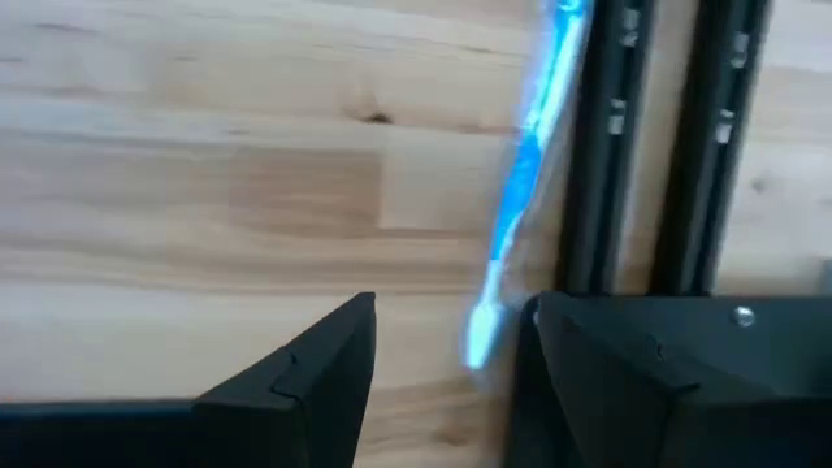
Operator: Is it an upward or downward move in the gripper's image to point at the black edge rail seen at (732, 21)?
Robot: up
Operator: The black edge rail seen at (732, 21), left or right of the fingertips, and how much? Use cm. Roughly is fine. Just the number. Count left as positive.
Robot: -13
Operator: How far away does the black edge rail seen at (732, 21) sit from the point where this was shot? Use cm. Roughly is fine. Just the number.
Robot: 20
